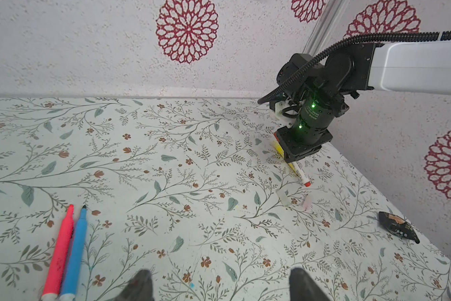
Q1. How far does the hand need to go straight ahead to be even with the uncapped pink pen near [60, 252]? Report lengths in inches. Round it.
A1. 6 inches.

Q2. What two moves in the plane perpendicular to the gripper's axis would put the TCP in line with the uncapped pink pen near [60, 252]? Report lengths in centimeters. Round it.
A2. Left: 21 centimeters, then down: 15 centimeters.

